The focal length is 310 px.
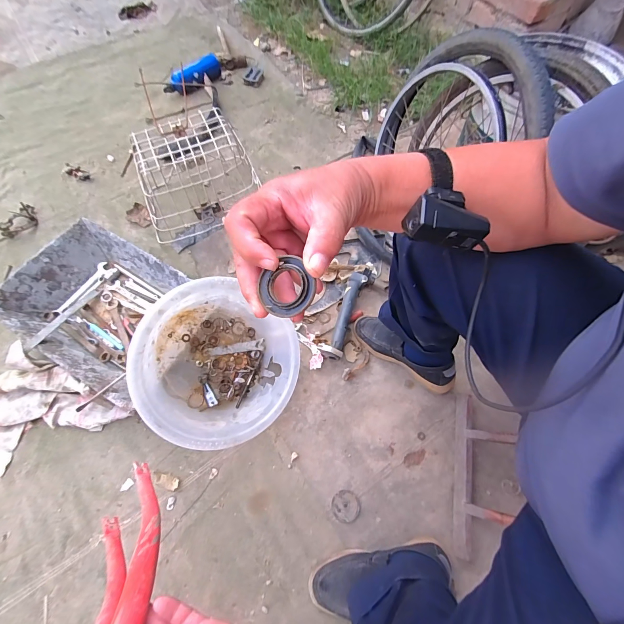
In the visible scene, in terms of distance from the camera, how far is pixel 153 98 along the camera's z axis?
3.939ft

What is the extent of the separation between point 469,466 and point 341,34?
1.699 meters

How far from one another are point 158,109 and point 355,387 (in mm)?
1251

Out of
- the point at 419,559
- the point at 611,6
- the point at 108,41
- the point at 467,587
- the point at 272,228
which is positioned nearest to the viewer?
the point at 272,228

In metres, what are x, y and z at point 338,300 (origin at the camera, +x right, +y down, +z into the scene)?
(0.073, -0.032, 0.850)

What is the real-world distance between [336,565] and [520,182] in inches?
27.06

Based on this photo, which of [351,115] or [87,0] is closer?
[351,115]

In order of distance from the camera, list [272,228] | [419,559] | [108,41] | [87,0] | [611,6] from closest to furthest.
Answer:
[272,228], [419,559], [611,6], [108,41], [87,0]

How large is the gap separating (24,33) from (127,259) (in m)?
1.344

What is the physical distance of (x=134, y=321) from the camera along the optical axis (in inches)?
31.52

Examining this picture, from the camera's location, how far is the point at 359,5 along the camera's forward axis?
54.35 inches

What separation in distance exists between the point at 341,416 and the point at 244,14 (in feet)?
5.754

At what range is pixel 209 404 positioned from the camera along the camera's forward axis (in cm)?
69.7

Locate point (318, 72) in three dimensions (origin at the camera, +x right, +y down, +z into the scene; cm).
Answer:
(2.6, -95.3, 123.9)

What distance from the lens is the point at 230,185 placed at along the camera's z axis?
1042mm

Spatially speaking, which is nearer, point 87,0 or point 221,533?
point 221,533

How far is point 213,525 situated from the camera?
636 millimetres

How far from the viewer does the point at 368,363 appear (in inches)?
30.98

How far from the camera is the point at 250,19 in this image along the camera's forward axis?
4.544 ft

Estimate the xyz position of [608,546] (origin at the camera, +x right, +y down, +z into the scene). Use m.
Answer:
(0.185, 0.146, 0.194)

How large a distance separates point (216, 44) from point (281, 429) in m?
1.587

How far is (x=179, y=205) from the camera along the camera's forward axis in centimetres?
93.1

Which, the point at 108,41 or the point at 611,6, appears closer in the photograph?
the point at 611,6
